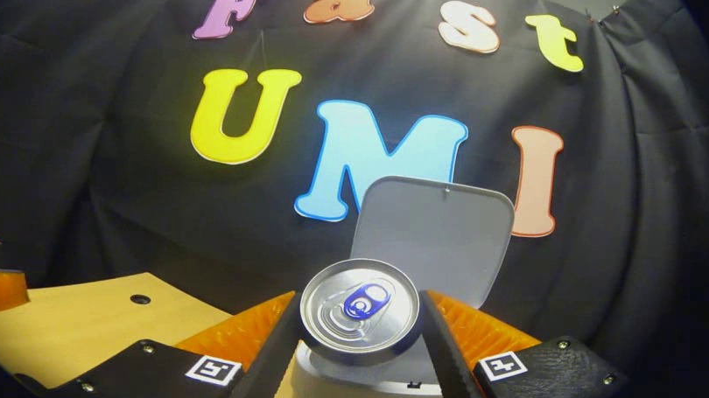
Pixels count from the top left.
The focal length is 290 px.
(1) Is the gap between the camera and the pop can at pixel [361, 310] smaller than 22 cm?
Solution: Yes
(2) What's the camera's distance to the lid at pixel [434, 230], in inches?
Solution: Approximately 12.3 in
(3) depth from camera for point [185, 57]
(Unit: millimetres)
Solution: Approximately 622 mm
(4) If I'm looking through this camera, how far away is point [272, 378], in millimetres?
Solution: Approximately 87 mm
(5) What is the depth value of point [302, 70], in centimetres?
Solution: Approximately 59.6 cm
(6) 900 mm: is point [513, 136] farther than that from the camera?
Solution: No
